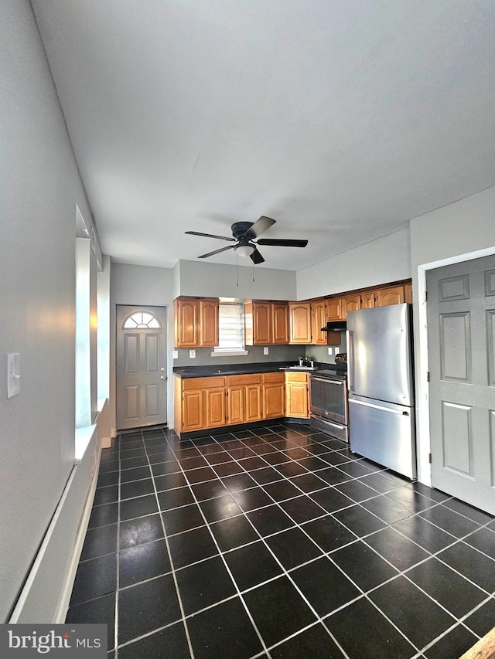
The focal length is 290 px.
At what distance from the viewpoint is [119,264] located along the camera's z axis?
459cm

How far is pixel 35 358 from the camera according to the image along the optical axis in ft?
3.73

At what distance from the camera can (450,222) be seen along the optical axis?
8.63ft

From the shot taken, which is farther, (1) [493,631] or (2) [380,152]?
(2) [380,152]

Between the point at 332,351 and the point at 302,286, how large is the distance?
126 centimetres

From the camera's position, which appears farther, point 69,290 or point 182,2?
point 69,290

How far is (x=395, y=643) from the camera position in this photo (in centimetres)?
137

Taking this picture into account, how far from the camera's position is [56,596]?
1.39 m

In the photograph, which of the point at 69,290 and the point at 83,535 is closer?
the point at 69,290

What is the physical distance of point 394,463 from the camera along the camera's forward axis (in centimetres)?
312

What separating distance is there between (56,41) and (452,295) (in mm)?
3188

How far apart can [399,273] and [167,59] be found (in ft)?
9.88

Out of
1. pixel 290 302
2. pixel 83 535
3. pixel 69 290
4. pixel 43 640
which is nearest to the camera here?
pixel 43 640

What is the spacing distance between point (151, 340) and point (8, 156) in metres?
4.11

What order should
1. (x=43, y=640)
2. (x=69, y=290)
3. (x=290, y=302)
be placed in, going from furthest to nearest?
(x=290, y=302) > (x=69, y=290) > (x=43, y=640)

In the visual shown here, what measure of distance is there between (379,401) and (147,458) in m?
2.89

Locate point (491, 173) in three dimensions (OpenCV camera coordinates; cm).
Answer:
(183, -117, 216)

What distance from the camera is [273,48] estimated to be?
47.3 inches

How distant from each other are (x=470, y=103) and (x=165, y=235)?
2.84 m

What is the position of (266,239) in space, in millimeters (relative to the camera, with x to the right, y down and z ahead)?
(190, -899, 2885)

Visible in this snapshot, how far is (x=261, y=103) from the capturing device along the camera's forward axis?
1.49 meters

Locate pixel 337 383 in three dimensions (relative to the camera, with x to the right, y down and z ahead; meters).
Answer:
(1.30, 0.78, 4.15)

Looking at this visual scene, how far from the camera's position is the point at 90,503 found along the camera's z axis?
2.53 meters
